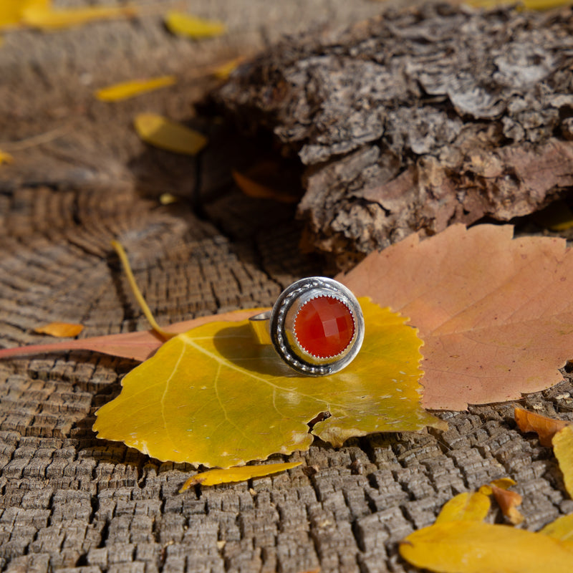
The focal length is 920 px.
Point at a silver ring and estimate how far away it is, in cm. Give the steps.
Location: (313, 326)
Edges: (251, 325), (363, 326)
Apparent size = sqrt((363 - 251)**2 + (326 - 325)**2) = 112 px
Physical size ~ 1.8 cm
Depth = focal length * physical size / apparent size = 920 * 1.8 / 112 = 14.8 cm
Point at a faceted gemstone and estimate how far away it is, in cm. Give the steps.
Location: (324, 326)
Edges: (318, 357), (330, 296)
Apparent size = sqrt((330 - 318)**2 + (357 - 296)**2) = 62 px
Physical size ~ 1.0 cm
Depth = focal length * physical size / apparent size = 920 * 1.0 / 62 = 14.8 cm
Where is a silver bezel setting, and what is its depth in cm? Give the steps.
Location: (290, 314)
Edges: (310, 276), (315, 375)
Apparent size = sqrt((315 - 310)**2 + (375 - 276)**2) = 99 px
Physical size ~ 1.6 cm
Depth = focal length * physical size / apparent size = 920 * 1.6 / 99 = 14.9 cm
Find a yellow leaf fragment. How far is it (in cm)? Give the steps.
Location: (263, 396)
Edges: (97, 413), (417, 379)
Apparent size = sqrt((417 - 97)**2 + (413 - 379)**2) = 322 px
Physical size ~ 5.1 cm
Depth = focal length * physical size / apparent size = 920 * 5.1 / 322 = 14.6 cm
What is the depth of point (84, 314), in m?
0.184
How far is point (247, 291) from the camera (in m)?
0.183
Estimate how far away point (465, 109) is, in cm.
18.0
